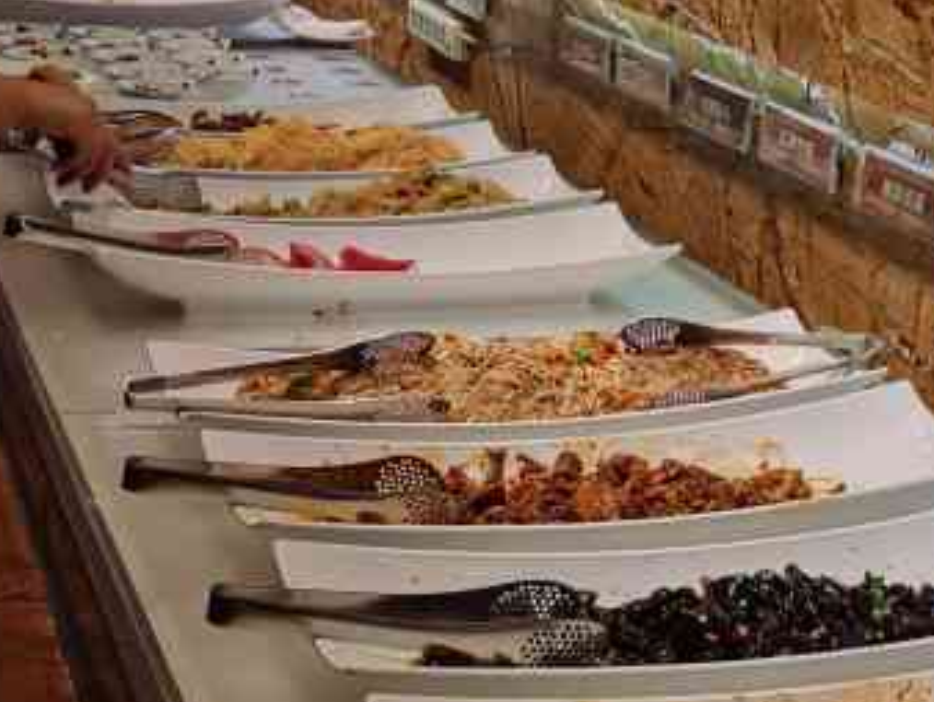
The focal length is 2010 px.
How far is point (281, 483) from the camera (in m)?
1.397
